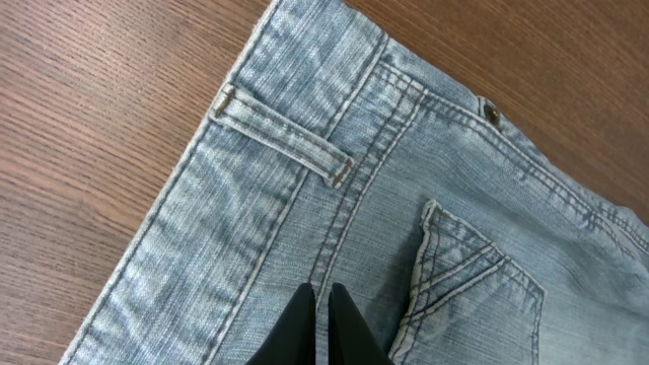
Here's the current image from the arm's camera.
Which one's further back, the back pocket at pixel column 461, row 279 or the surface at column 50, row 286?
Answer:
the back pocket at pixel column 461, row 279
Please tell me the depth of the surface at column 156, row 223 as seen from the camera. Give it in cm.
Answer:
around 15.4 cm
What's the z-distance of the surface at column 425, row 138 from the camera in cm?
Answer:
around 17.8 cm
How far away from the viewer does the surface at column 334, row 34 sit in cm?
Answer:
around 16.3 cm
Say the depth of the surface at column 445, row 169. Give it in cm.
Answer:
around 18.6 cm
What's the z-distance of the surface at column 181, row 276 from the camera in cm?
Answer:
around 15.8 cm
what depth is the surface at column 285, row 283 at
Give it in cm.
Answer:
around 17.1 cm
